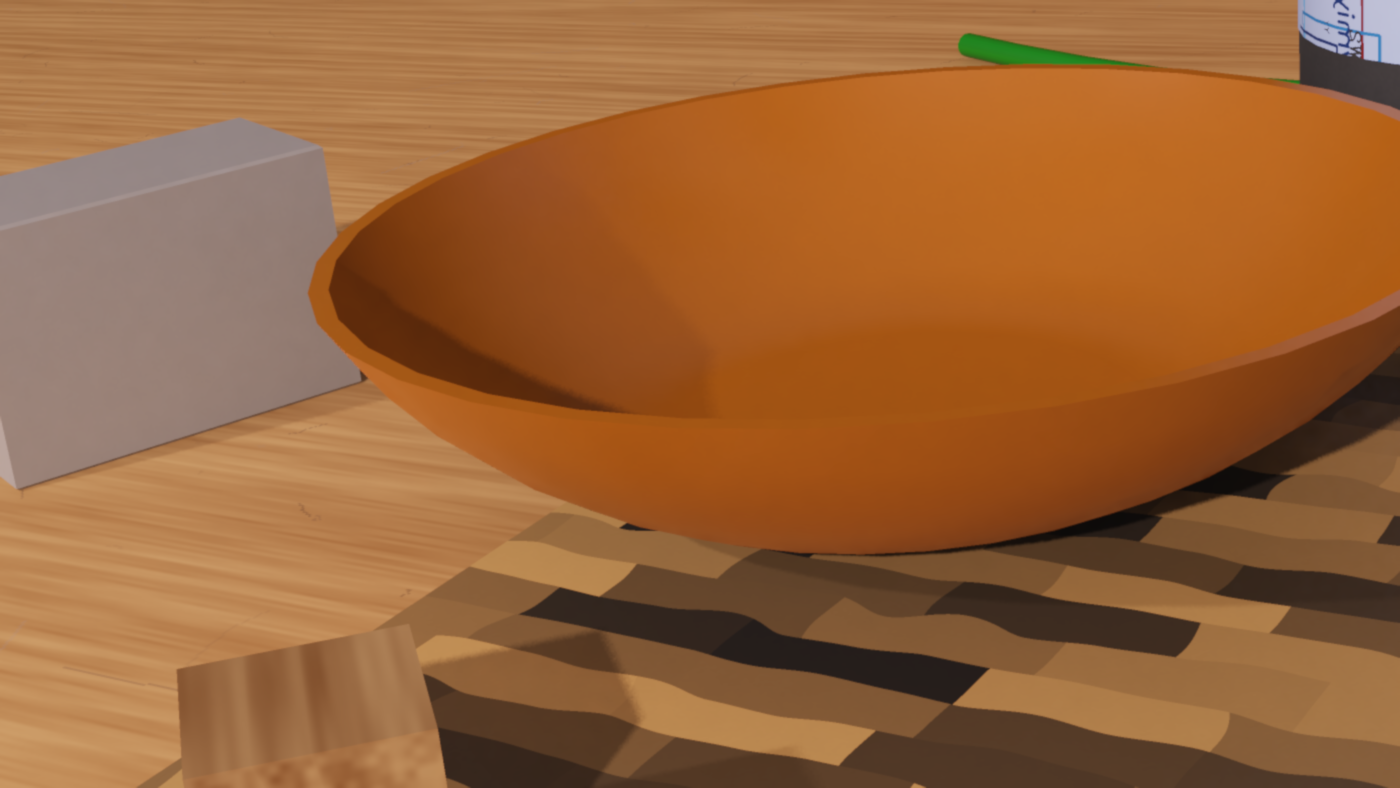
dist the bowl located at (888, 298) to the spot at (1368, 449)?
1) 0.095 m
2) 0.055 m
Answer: 1
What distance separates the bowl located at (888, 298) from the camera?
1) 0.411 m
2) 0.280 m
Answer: 1
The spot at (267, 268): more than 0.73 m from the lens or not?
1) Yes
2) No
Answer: 2
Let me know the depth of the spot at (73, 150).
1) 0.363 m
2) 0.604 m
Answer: 2
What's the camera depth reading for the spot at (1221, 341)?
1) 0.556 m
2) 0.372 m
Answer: 2
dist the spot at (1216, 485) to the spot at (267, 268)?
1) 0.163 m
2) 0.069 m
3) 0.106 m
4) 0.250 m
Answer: 1
